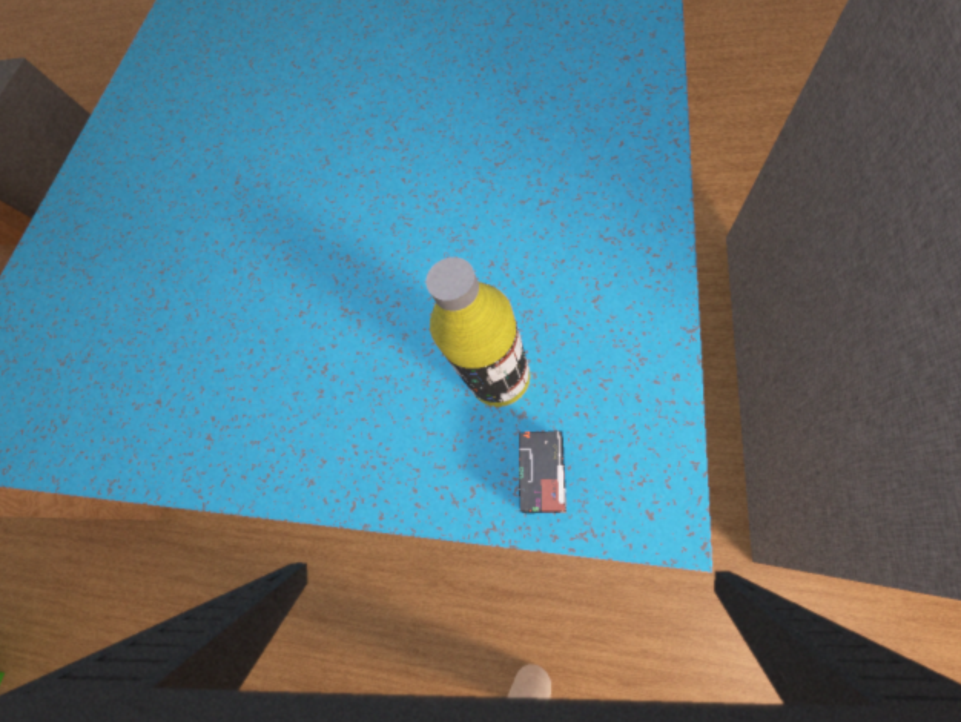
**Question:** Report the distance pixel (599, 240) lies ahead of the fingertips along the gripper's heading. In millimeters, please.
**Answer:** 365 mm

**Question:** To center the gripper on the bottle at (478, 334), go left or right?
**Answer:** left

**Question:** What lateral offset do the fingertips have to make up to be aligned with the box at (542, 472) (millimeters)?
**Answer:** right 26 mm

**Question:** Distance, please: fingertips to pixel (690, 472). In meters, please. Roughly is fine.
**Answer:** 0.30 m

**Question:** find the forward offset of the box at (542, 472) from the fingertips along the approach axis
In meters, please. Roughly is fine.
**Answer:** 0.23 m

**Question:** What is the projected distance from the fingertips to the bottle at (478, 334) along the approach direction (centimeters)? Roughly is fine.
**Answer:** 18 cm

